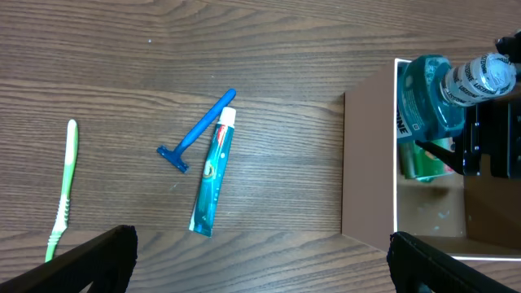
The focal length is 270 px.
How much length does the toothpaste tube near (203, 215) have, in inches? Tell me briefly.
At its longest, the toothpaste tube near (203, 215) measures roughly 5.6 inches.
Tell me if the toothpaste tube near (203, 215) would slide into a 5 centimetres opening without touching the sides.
yes
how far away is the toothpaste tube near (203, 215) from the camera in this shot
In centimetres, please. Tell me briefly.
The toothpaste tube near (203, 215) sits 28.5 centimetres from the camera.
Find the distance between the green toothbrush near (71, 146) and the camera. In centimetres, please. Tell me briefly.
From where the picture was taken, the green toothbrush near (71, 146) is about 28.3 centimetres away.
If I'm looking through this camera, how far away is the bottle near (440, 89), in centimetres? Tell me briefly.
The range from the camera to the bottle near (440, 89) is 21.3 centimetres.
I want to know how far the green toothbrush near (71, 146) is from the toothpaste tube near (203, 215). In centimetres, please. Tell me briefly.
Between the green toothbrush near (71, 146) and the toothpaste tube near (203, 215), the distance is 16.2 centimetres.
